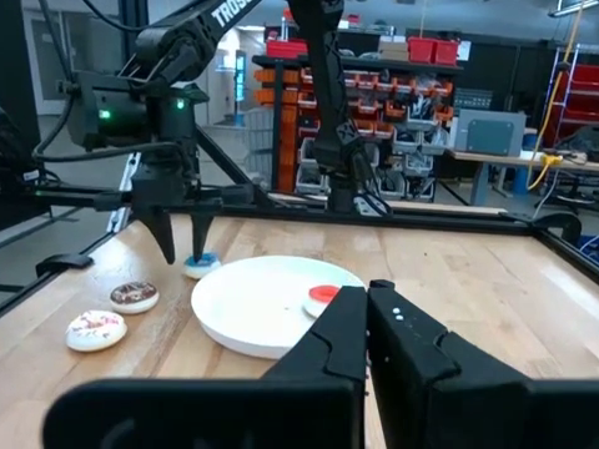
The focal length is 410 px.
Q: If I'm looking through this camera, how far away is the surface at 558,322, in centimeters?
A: 44.4
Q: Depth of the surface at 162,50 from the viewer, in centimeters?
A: 43.7
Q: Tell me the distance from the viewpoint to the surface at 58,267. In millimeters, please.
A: 527
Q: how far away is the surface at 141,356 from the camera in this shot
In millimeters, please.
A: 369
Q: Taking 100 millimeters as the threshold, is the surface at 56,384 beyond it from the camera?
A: yes
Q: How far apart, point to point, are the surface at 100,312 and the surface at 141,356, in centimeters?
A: 6.7
